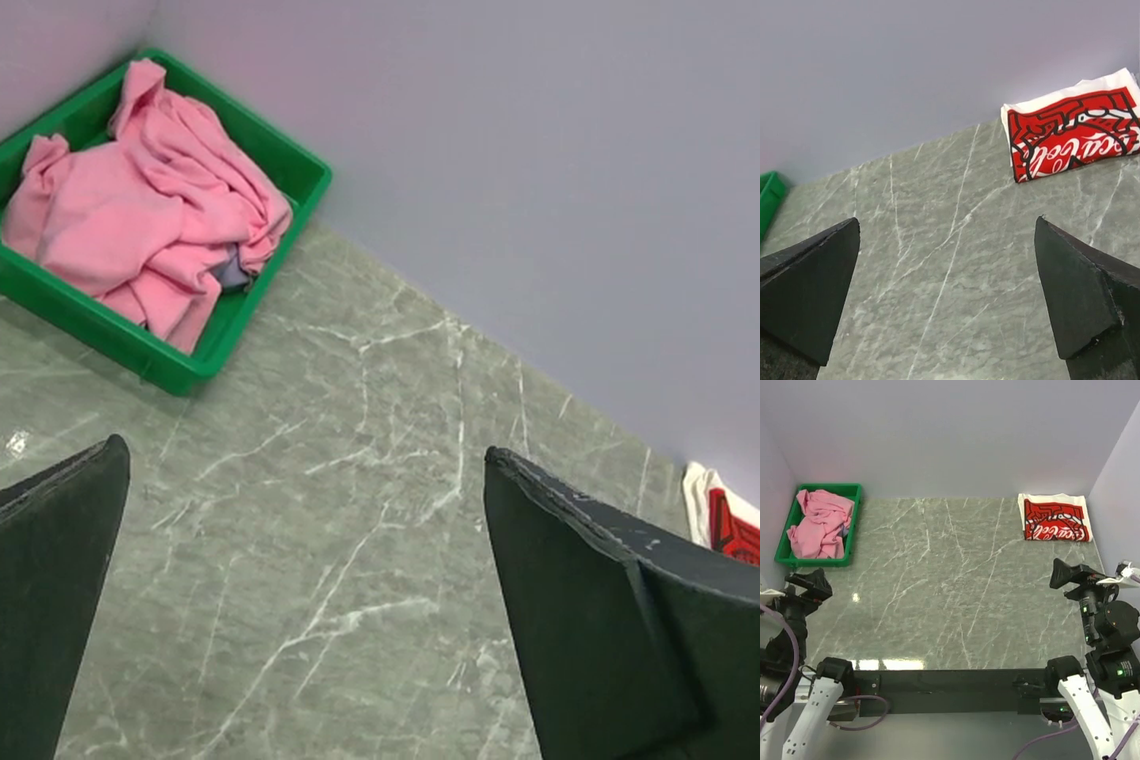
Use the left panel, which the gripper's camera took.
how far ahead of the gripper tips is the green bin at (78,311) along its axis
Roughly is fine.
approximately 26 centimetres

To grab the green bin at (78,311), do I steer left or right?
left

